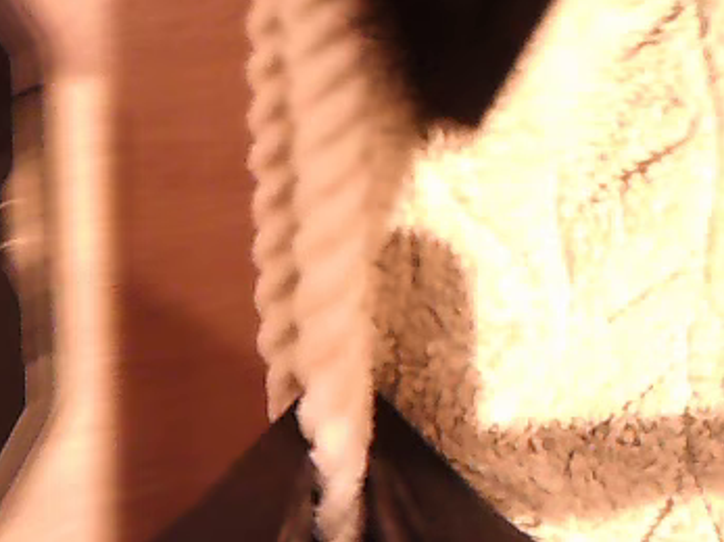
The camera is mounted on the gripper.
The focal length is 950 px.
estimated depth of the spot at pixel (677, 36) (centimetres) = 14.4
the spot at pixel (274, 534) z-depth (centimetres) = 9.1
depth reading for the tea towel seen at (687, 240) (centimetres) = 14.6
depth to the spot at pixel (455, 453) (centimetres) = 13.8
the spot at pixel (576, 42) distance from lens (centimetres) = 14.0
